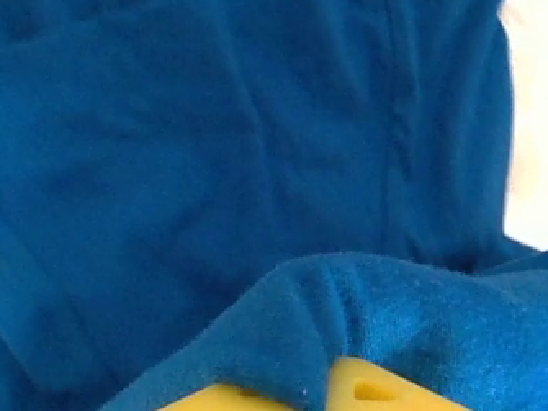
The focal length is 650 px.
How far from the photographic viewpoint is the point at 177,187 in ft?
0.70

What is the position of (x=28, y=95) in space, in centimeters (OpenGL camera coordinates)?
(-6.9, 3.1, -18.4)

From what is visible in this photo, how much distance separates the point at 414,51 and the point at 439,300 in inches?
7.51

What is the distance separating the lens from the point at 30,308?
190 millimetres

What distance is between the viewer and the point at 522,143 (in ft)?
1.08

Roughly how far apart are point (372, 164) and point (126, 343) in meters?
0.12

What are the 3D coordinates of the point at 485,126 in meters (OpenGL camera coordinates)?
(0.096, 0.036, -0.285)

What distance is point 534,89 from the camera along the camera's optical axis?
332 mm

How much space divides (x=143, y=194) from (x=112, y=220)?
1.3cm

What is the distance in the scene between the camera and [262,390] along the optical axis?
0.260ft

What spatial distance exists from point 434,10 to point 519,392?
212mm

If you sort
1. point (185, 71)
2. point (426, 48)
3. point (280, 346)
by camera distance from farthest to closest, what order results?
point (426, 48), point (185, 71), point (280, 346)

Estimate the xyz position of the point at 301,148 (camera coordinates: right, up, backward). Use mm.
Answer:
(11, 22, -239)

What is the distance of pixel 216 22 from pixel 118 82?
0.04 m

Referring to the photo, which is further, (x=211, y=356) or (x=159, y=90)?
(x=159, y=90)

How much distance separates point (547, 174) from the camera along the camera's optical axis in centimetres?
34.2

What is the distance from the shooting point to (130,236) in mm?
206

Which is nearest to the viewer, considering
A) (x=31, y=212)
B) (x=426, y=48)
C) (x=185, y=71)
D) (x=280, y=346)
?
(x=280, y=346)

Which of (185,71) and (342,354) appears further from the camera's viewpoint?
(185,71)

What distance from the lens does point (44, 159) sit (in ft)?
0.62

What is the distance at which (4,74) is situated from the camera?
18.1 centimetres

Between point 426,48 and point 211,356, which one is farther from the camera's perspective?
point 426,48

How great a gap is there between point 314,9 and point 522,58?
14.8cm
